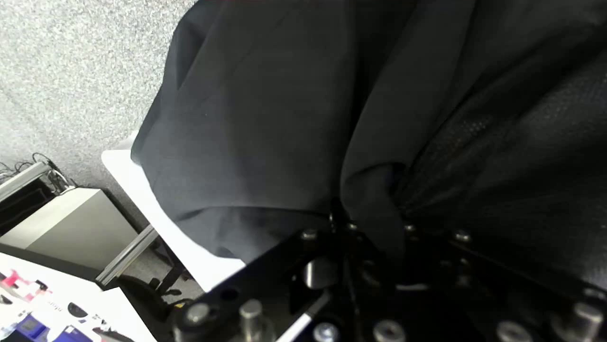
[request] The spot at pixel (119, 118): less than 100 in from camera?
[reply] Yep.
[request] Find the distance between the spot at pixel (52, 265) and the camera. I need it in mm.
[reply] About 1092 mm.
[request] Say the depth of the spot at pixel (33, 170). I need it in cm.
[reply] Somewhere near 230.1 cm.
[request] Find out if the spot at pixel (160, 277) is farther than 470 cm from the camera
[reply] Nope.
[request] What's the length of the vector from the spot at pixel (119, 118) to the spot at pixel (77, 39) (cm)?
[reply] Around 38.5 cm.
